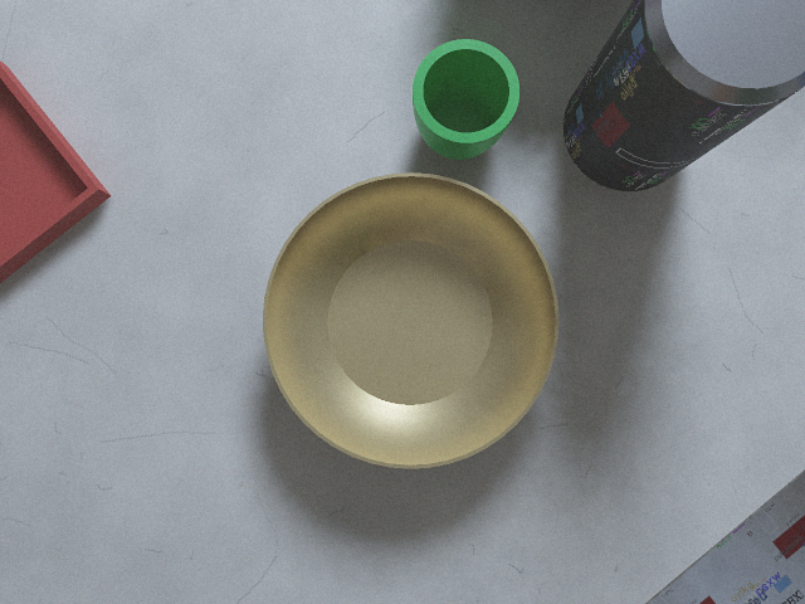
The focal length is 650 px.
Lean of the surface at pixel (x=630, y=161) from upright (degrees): 0
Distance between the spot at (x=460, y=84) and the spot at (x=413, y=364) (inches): 5.6
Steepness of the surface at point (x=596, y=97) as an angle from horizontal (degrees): 90
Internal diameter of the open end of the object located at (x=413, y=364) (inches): 5.1
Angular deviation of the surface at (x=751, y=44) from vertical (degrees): 90
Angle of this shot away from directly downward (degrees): 5
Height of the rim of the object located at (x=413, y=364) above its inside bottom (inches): 1.3
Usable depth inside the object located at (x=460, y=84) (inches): 1.7
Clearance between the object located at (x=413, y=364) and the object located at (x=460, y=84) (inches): 0.5
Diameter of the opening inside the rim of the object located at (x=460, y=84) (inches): 1.5
